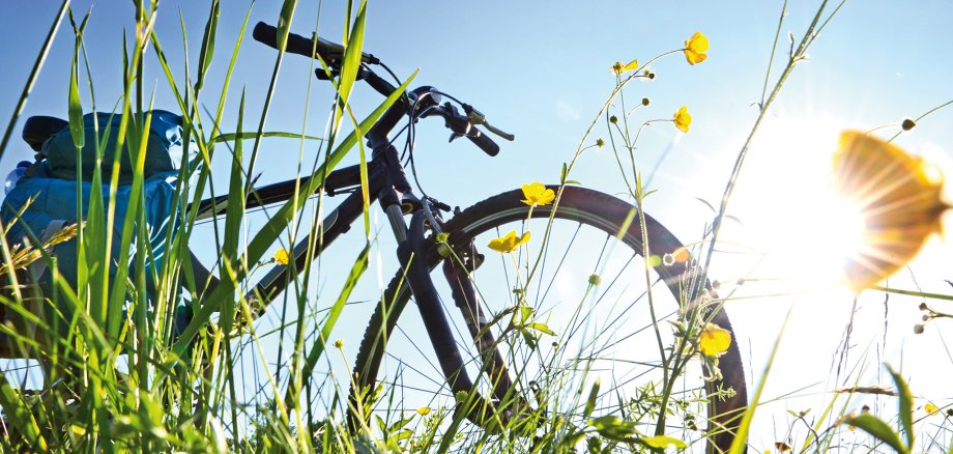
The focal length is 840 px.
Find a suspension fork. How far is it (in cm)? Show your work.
Location: (428, 298)
Edges: (395, 204), (463, 391)
Size in the image = sqrt((463 - 395)^2 + (391 - 204)^2) = 199 px
Actual size ≈ 29.4 cm
Distance from the camera = focal length * actual size / size in the image = 840 * 29.4 / 199 = 124.1 cm
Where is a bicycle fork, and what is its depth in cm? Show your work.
Location: (438, 316)
Edges: (395, 204), (502, 418)
Size in the image = sqrt((502 - 395)^2 + (418 - 204)^2) = 239 px
Actual size ≈ 35.2 cm
Distance from the camera = focal length * actual size / size in the image = 840 * 35.2 / 239 = 123.7 cm
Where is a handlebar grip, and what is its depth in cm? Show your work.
Location: (292, 41)
Edges: (252, 30), (327, 56)
Size in the image = sqrt((327 - 252)^2 + (56 - 30)^2) = 79 px
Actual size ≈ 13.3 cm
Distance from the camera = focal length * actual size / size in the image = 840 * 13.3 / 79 = 141.4 cm
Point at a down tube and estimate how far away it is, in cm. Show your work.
Location: (327, 237)
Edges: (249, 296), (383, 176)
Size in the image = sqrt((383 - 249)^2 + (296 - 176)^2) = 180 px
Actual size ≈ 34.4 cm
Distance from the camera = focal length * actual size / size in the image = 840 * 34.4 / 180 = 160.5 cm
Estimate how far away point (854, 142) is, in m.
0.473
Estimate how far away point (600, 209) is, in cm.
121.7
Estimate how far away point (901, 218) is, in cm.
47.2
